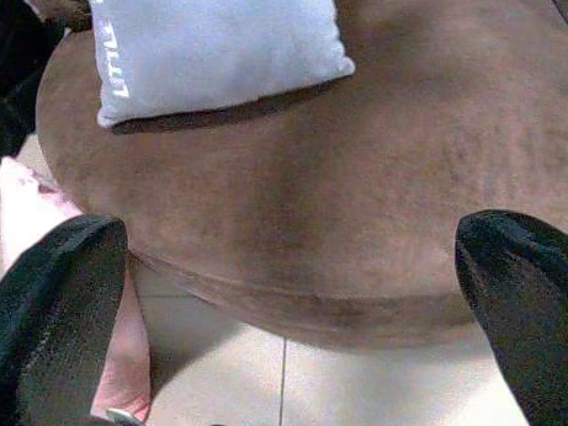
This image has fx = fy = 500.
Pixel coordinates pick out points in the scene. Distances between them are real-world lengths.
The distance separating point 403,214 and point 546,331 is roughly 39.2 centimeters.
The depth of point 261,185 is 50.1 centimeters.
Of point 403,214 and point 89,291, the more remote from the camera is point 403,214.
Comparing how far point 15,181 and point 83,317 are from the camera, the farther is point 15,181.
Of point 546,331 and point 196,175, the one in front from the camera's view is point 546,331.
The 3D distance between point 89,291 and point 83,317 comes to 0.5 centimeters.
In the real scene, point 261,185 and point 15,181 are separated by 38.7 centimeters, point to point.
